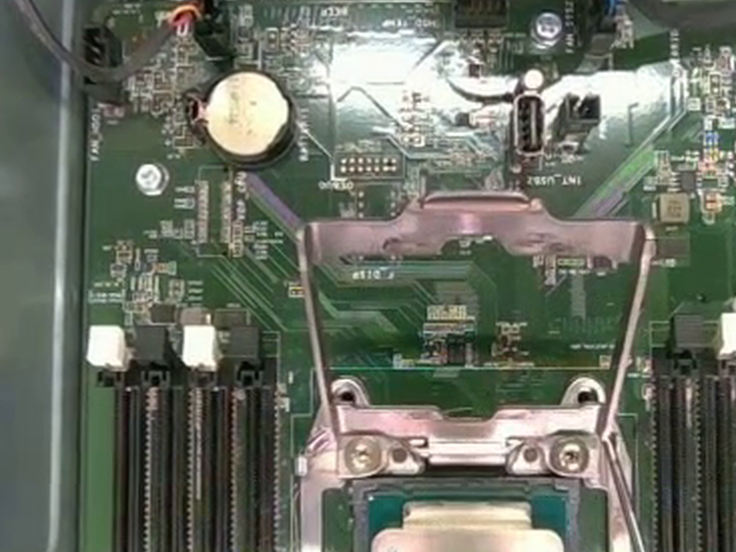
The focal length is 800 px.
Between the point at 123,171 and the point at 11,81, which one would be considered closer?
the point at 11,81

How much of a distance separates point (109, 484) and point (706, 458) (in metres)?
0.137

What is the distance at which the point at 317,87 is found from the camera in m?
0.193

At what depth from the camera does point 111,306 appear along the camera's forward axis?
19.2 centimetres

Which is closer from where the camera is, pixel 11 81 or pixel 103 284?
pixel 11 81

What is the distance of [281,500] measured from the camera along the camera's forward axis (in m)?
0.183

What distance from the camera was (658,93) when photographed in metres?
0.186

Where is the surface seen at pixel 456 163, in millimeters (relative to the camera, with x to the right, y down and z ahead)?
(21, -26, 188)

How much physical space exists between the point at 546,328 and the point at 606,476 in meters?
0.036

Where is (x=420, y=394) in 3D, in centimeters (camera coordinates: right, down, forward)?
(1.2, 2.7, 18.4)

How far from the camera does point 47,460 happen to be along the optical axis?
0.181 metres

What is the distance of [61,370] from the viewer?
185 mm

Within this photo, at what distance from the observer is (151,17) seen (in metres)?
0.199

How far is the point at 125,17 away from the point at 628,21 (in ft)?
0.399

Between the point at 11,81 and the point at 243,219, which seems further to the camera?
the point at 243,219

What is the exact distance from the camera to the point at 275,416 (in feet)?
0.608

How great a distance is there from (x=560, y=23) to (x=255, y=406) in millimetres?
115

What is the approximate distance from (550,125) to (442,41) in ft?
0.108

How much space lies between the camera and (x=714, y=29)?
0.610 feet

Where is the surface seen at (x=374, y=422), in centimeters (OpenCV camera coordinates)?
(0.2, 3.3, 18.1)

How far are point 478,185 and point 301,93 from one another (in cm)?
4.8
